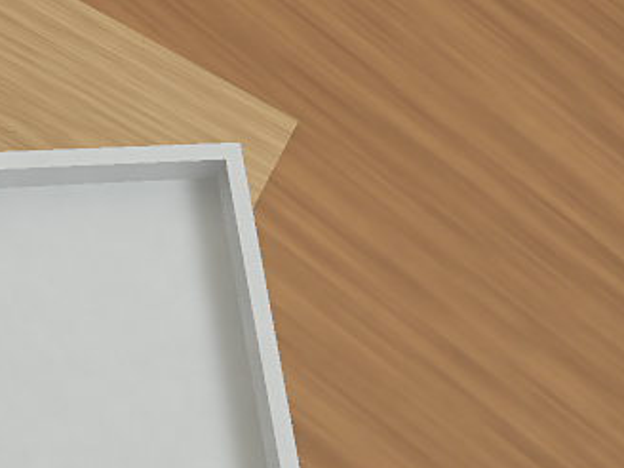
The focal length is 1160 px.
What is the depth value of the tray located at (x=77, y=421) in centimetres? Digits only. 24.7
Out of the spot at (x=326, y=56) and the spot at (x=50, y=356), which one is the farther away? spot at (x=326, y=56)
Quick one: depth of the spot at (x=73, y=396) in centimetres? Digits only. 24.9
How far away from the viewer does the spot at (x=337, y=417) sit in centimetres? Digits only. 26.9
